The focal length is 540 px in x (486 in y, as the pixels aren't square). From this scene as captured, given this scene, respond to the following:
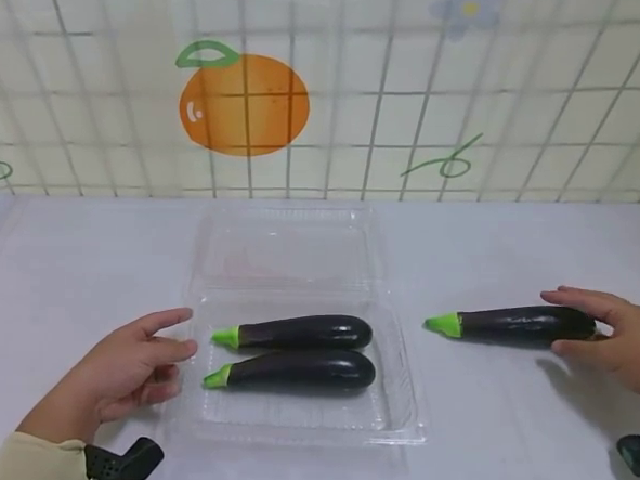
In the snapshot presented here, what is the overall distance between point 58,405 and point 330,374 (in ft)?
0.840

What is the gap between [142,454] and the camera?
40.9 centimetres

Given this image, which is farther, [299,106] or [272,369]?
[299,106]

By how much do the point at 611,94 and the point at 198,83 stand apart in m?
0.460

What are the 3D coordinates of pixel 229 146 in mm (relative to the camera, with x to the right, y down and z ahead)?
(-118, -134, 681)

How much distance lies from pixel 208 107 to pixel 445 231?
342 millimetres

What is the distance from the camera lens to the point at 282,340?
0.561 meters

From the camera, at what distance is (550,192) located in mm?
767

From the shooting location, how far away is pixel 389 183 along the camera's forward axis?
0.741 metres

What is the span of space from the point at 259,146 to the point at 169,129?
0.117m

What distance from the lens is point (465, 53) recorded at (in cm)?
58.9

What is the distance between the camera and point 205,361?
0.551 meters

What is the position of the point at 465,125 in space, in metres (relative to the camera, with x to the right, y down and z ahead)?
(0.170, -0.152, 0.670)

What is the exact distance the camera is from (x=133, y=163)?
2.305 ft

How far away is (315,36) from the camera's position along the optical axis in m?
0.562

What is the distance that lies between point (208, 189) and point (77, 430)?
16.41 inches

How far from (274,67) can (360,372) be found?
36.7 centimetres

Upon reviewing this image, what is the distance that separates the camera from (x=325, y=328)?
57.0 centimetres

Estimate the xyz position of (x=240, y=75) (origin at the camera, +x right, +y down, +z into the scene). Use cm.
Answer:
(-9.0, -20.7, 59.2)
